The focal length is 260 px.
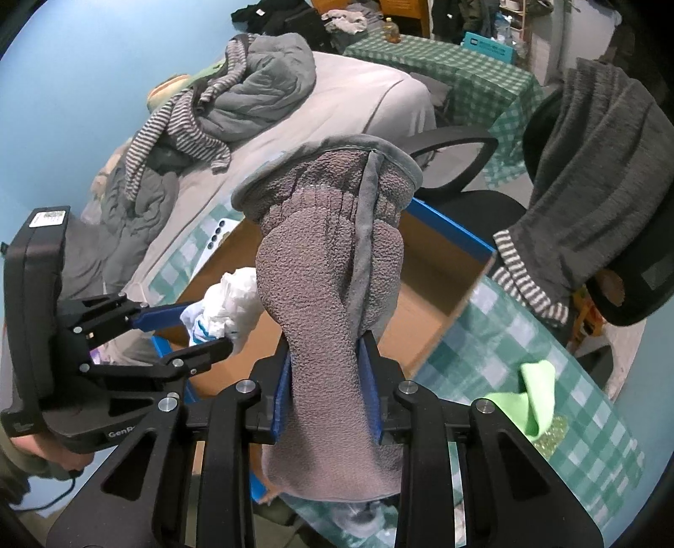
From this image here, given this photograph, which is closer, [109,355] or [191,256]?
[191,256]

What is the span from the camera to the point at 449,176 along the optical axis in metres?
1.128

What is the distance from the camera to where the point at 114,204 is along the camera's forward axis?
0.941 metres

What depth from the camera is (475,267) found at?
0.701 ft

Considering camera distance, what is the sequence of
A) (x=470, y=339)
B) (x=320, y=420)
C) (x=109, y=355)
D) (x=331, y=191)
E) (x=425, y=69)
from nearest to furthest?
(x=320, y=420) → (x=331, y=191) → (x=470, y=339) → (x=109, y=355) → (x=425, y=69)

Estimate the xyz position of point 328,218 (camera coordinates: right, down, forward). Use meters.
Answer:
(0.001, -0.023, 0.110)

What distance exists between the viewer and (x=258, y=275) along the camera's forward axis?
11.3cm

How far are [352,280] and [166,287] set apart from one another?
43.7 cm

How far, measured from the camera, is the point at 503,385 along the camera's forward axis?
8.98 inches

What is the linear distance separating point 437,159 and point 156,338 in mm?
1384

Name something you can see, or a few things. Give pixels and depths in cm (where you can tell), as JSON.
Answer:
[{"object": "grey-brown fleece mitten", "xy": [333, 270], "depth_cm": 11.0}, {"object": "dark garment", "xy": [598, 177]}, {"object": "light green cloth", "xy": [535, 396]}, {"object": "box", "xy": [430, 295], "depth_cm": 29.0}, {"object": "plastic bag", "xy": [228, 304], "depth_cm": 15.9}]

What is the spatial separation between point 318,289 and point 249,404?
0.053 m

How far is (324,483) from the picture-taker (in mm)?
83

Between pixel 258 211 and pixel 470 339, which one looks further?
pixel 470 339

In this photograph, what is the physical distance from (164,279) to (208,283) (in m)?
0.215

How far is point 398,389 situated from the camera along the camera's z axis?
0.075 metres

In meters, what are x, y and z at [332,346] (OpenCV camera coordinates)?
(0.002, 0.029, 0.100)

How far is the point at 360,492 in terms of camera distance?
8.1cm
